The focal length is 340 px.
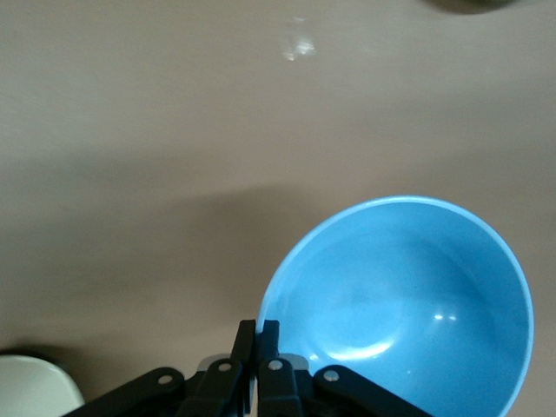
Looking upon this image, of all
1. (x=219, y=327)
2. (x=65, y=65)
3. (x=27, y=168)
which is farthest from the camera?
(x=219, y=327)

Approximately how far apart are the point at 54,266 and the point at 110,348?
0.346ft

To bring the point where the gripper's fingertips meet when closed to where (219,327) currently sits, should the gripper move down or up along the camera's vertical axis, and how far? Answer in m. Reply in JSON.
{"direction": "down", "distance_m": 0.060}

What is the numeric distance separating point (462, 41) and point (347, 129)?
12.5cm

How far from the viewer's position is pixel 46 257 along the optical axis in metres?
0.317

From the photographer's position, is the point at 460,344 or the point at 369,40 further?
the point at 369,40

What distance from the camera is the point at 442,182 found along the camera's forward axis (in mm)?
333

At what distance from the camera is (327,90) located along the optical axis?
0.296 metres

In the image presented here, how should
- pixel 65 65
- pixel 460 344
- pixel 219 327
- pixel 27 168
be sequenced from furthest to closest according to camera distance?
1. pixel 219 327
2. pixel 27 168
3. pixel 65 65
4. pixel 460 344

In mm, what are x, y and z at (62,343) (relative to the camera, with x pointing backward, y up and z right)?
(-346, -136, -227)

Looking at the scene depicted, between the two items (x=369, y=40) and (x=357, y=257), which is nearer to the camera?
(x=357, y=257)

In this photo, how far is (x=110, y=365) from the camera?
0.360 meters

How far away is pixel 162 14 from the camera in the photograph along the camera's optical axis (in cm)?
26.7

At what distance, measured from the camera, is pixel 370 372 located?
18.8cm

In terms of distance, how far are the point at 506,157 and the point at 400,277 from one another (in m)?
0.228

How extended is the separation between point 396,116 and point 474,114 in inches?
3.03

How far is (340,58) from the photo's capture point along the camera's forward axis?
0.950ft

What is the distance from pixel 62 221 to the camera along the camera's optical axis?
308 mm

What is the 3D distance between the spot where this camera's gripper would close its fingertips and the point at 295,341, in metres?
0.030

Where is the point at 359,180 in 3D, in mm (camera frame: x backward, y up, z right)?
(-324, 31, 76)

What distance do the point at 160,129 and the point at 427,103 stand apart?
24.3cm

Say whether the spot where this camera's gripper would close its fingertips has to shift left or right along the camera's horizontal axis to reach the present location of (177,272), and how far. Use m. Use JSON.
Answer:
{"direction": "left", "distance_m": 0.092}

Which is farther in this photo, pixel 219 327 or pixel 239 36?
pixel 219 327

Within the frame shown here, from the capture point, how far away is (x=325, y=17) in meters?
0.279

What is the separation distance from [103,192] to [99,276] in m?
0.087

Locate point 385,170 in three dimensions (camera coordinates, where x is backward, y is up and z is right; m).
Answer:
(-0.323, 0.040, 0.101)

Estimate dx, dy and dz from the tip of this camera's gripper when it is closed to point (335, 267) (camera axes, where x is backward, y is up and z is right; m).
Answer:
(-0.027, 0.031, 0.042)
